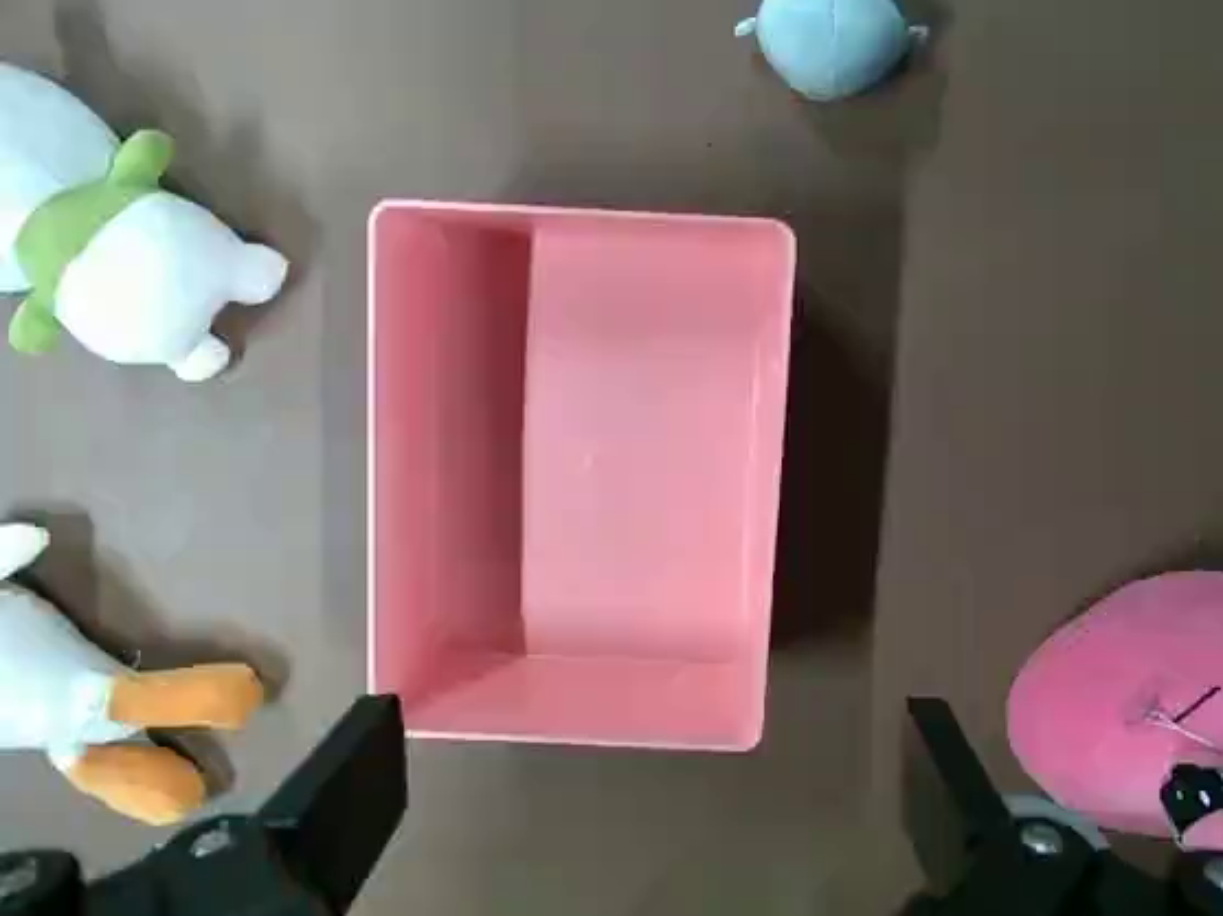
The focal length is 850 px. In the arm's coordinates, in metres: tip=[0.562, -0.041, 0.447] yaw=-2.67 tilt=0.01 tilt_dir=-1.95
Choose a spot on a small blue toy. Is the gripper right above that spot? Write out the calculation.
Small blue toy: at (831, 31)
Where the gripper would land: (693, 415)
Error right in the image ≈ 0.084 m
Error up in the image ≈ 0.235 m
Image right, in the arm's axes = (cos(yaw), sin(yaw)) = (cos(-2.67), sin(-2.67)) = (-0.891, -0.454)
Image up, in the arm's axes = (-sin(yaw), cos(yaw)) = (0.454, -0.891)
Move = error right × image right + error up × image up = 0.084 × (-0.891, -0.454) + 0.235 × (0.454, -0.891) = (0.032, -0.248) m
Goal = tip + move = (0.562, -0.041) + (0.032, -0.248) = (0.594, -0.289) m
Length of the move = √(0.032² + (-0.248)²) = 0.250 m
Lined up (within 0.02 m)? 0.250 ≥ 0.02, so no
